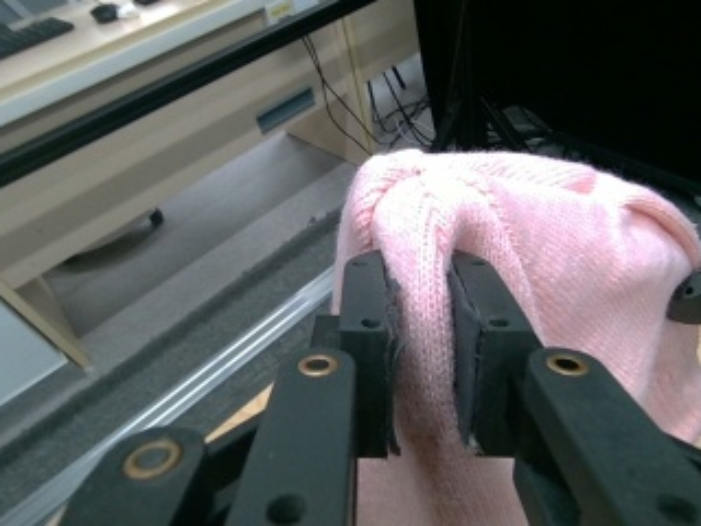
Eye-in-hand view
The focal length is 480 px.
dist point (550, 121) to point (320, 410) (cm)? 170 cm
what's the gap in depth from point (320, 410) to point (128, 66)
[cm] 103 cm
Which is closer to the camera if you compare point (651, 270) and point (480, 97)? point (651, 270)
